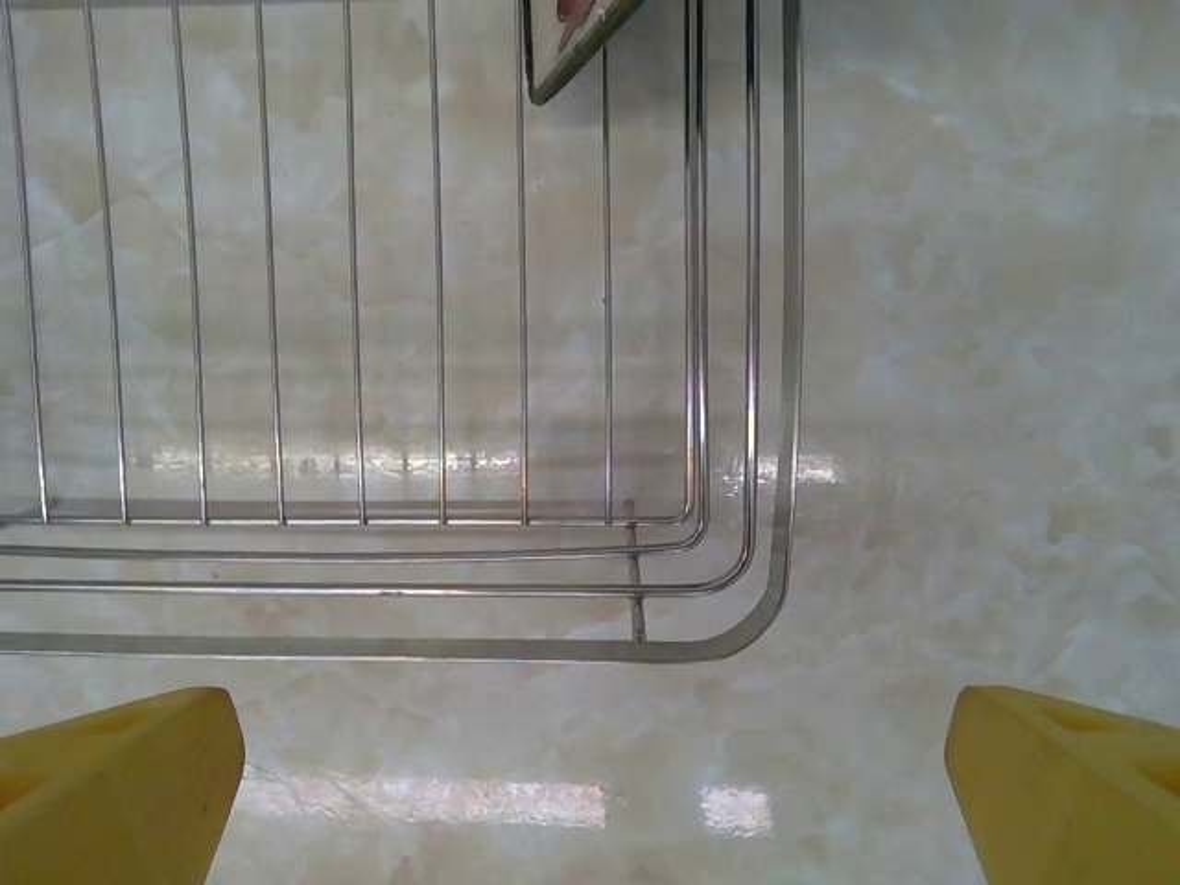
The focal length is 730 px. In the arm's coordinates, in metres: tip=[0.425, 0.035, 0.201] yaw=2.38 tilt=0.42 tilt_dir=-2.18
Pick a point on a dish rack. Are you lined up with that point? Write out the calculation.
Dish rack: pixel (790, 277)
Where the gripper would land: (623, 522)
Offset right in the image ≈ 0.064 m
Offset up in the image ≈ 0.093 m
Image right, in the arm's axes = (cos(yaw), sin(yaw)) = (cos(2.38), sin(2.38)) = (-0.724, 0.690)
Image up, in the arm's axes = (-sin(yaw), cos(yaw)) = (-0.690, -0.724)
Move = offset right × image right + offset up × image up = 0.064 × (-0.724, 0.690) + 0.093 × (-0.690, -0.724) = (-0.111, -0.023) m
New position = tip + move = (0.425, 0.035) + (-0.111, -0.023) = (0.314, 0.012) m
Length of the move = √((-0.111)² + (-0.023)²) = 0.113 m
Lined up (within 0.02 m)? 0.113 ≥ 0.02, so no
